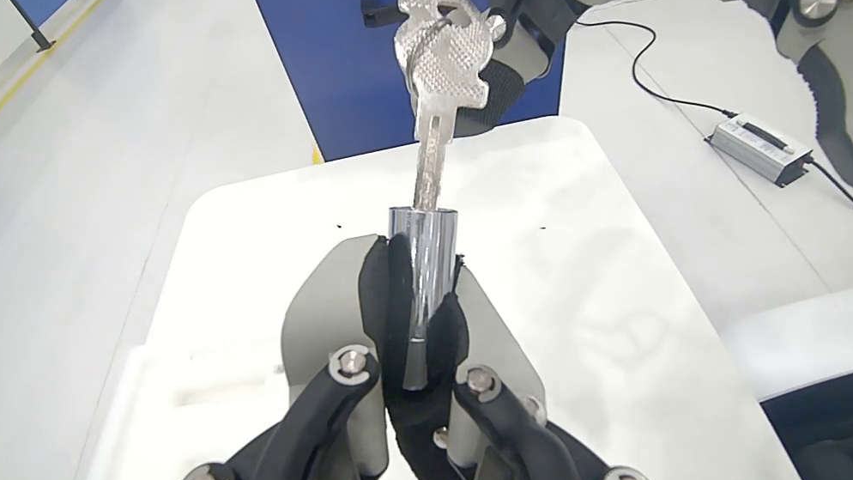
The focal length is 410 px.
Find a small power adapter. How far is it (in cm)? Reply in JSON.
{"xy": [780, 158], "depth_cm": 115.9}
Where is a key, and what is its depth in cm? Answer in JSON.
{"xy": [444, 42], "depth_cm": 11.1}
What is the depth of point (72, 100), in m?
2.427
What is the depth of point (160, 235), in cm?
151.4
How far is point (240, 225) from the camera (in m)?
0.570
